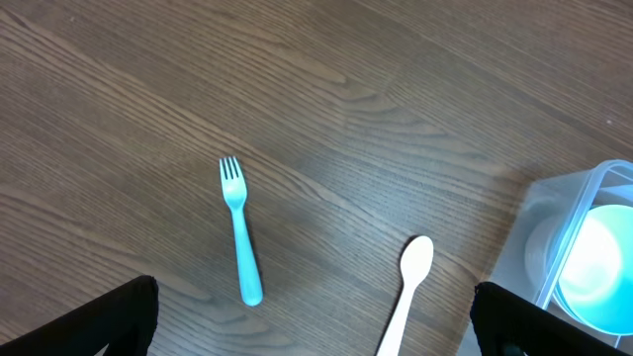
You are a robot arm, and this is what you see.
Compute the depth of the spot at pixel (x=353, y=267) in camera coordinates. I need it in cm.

35.1 cm

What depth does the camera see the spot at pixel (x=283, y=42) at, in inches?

14.5 in

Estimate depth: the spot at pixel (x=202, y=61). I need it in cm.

36.1 cm

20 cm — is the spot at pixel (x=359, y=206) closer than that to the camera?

No

